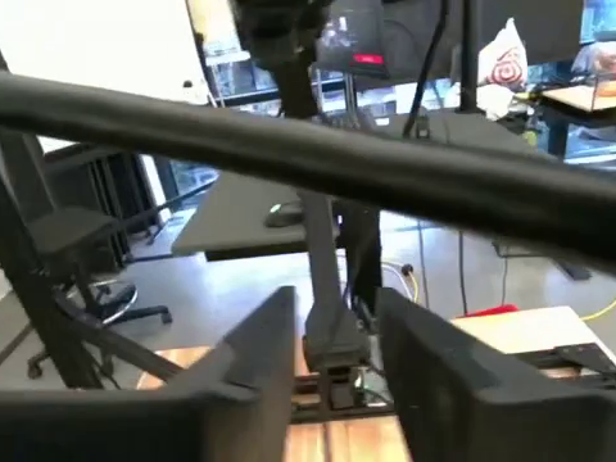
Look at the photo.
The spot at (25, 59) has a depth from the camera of 204 cm.
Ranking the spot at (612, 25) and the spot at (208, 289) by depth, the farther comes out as the spot at (612, 25).
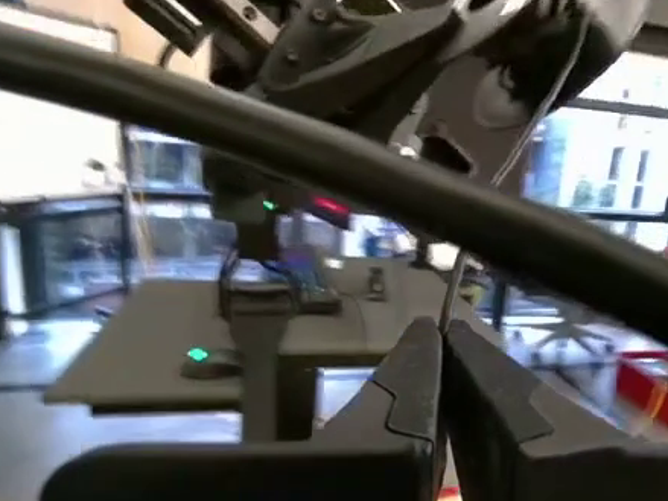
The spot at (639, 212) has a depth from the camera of 363 cm.
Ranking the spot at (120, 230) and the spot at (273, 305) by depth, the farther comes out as the spot at (120, 230).
